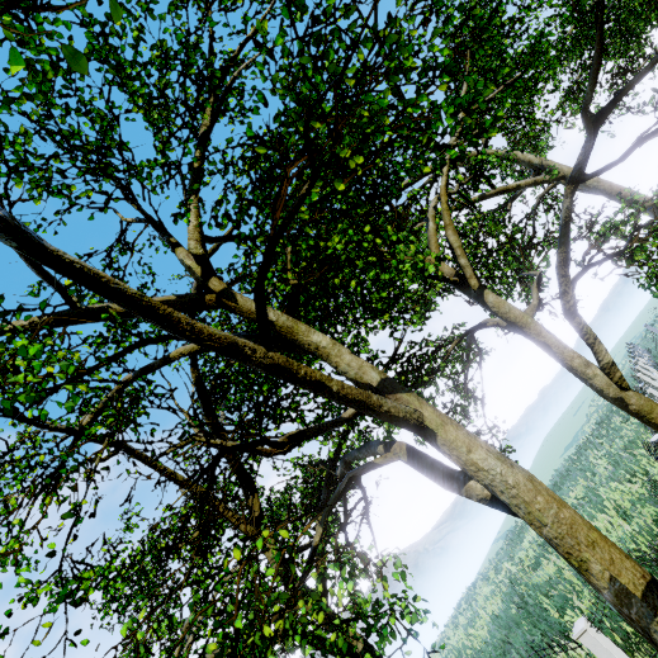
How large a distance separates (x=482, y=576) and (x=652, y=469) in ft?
103

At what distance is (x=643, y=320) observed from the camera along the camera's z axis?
237 ft

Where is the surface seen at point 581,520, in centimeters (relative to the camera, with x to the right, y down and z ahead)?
(292, 219, 477)

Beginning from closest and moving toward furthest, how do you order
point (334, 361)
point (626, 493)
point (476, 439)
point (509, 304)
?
point (476, 439) < point (334, 361) < point (509, 304) < point (626, 493)

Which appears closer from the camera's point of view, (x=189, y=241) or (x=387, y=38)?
(x=387, y=38)

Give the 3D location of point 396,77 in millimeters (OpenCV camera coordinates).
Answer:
(822, -3086, 4755)

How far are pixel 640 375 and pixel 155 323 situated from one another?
2862 centimetres

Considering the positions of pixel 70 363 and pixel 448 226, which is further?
pixel 448 226

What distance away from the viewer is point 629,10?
828 inches

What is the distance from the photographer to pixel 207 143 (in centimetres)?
914

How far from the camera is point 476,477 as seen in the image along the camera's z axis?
17.6 ft

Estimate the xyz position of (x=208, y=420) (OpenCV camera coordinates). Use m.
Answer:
(-3.54, 2.64, 12.27)

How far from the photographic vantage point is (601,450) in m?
29.8

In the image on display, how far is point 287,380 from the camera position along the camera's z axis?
17.6 ft

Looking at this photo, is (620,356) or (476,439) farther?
(620,356)

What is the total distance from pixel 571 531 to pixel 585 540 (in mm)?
148

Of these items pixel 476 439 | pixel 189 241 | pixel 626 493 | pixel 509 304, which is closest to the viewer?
pixel 476 439

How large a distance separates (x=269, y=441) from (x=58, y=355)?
3.14 metres

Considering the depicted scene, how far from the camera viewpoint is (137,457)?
11067mm

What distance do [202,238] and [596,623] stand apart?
1733 cm

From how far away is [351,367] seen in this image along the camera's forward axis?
6704 mm

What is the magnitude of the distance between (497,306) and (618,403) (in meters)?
3.05

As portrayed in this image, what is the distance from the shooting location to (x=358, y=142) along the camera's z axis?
16.9 ft
